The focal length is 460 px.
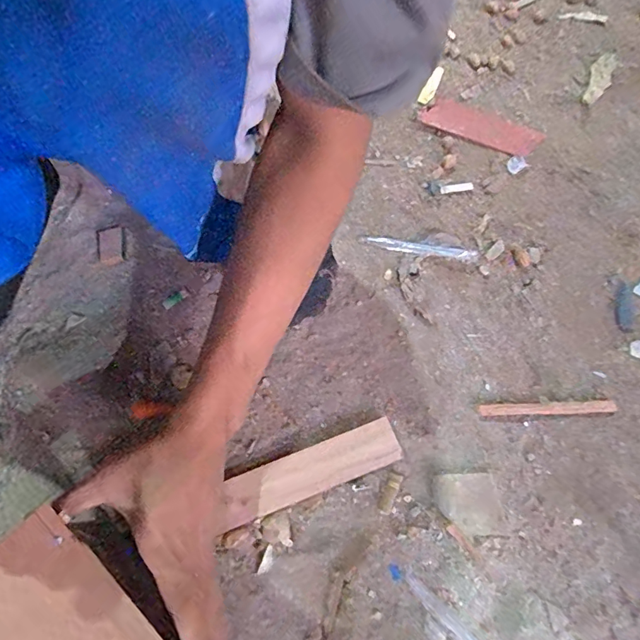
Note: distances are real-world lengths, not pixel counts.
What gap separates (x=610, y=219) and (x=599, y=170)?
6.6 cm

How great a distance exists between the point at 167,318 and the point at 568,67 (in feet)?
1.873

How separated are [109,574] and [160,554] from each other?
0.032m

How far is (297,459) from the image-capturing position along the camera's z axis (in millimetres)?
390

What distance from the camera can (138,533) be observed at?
0.977ft

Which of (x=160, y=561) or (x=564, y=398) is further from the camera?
(x=564, y=398)

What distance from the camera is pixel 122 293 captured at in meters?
0.465

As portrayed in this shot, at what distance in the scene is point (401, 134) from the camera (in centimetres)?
53.2

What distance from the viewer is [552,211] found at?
0.489 meters

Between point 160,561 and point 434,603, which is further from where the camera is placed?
point 434,603

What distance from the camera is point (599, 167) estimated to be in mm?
508

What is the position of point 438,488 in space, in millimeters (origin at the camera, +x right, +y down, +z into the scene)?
(98, 140, 378)

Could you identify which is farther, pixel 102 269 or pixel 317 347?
pixel 102 269

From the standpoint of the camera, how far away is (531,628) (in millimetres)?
345

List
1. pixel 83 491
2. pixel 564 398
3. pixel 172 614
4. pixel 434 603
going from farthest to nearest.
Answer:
pixel 564 398
pixel 434 603
pixel 83 491
pixel 172 614

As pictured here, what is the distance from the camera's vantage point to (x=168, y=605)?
0.285m

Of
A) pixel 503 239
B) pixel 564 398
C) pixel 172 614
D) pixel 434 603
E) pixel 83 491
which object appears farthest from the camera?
pixel 503 239

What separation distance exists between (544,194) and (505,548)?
361mm

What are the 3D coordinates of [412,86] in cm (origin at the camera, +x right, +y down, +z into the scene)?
(5.2, -13.2, 25.8)

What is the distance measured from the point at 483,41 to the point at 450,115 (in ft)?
0.483

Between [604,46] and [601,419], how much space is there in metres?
0.489

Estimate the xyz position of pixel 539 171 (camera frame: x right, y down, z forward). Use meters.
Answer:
(0.247, -0.167, 0.512)

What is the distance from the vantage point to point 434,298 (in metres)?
0.441
